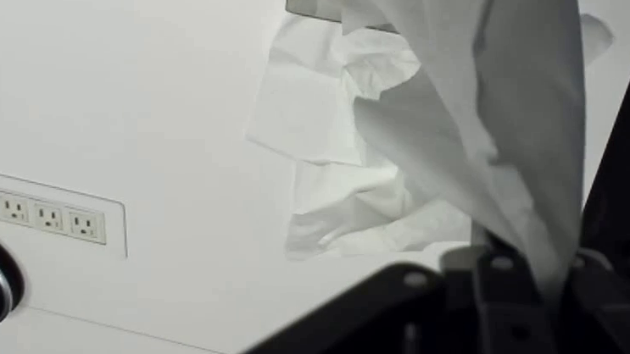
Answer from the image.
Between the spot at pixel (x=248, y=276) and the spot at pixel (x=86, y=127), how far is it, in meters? 0.222
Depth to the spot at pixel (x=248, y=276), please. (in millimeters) 683
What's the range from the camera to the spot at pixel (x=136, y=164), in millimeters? 645
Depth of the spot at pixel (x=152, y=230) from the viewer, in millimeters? 684
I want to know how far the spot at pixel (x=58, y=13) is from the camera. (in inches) 23.0
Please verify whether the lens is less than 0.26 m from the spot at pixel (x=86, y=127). no
